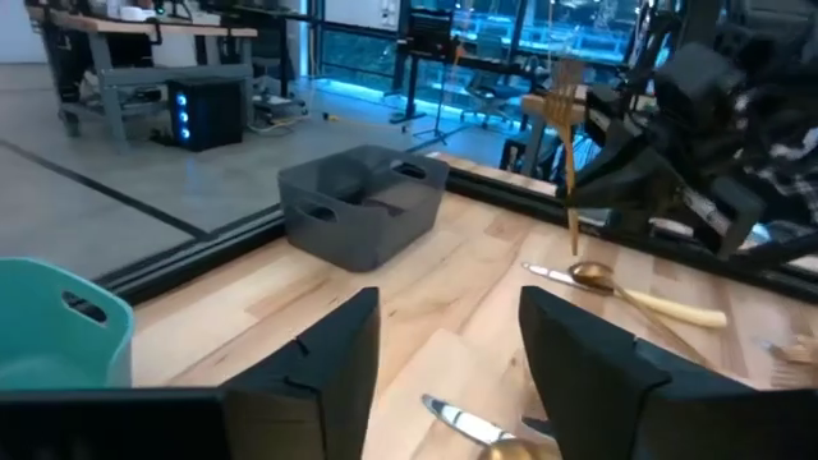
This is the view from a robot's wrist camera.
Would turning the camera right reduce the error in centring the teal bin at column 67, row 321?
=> No.
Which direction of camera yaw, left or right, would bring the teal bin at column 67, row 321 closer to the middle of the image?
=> Left.
